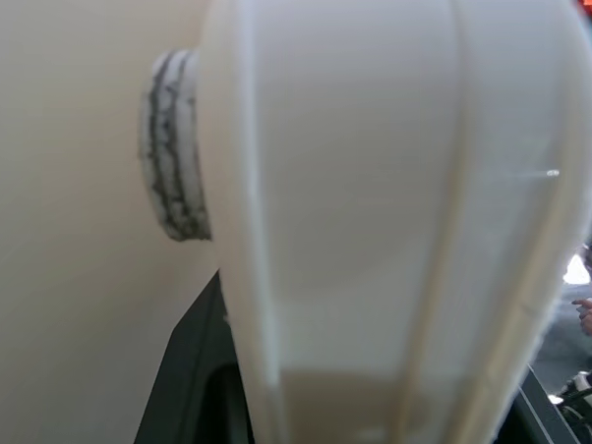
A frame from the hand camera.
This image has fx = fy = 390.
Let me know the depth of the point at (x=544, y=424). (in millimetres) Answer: 59 millimetres.
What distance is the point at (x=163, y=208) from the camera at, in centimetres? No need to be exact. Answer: 6 centimetres.
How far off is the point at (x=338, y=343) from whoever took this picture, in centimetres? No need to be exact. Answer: 6 centimetres.
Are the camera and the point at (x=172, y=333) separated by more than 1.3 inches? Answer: Yes.
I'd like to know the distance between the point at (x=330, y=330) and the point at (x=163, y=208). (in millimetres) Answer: 31 millimetres.
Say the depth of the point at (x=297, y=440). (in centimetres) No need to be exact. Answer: 6 centimetres.
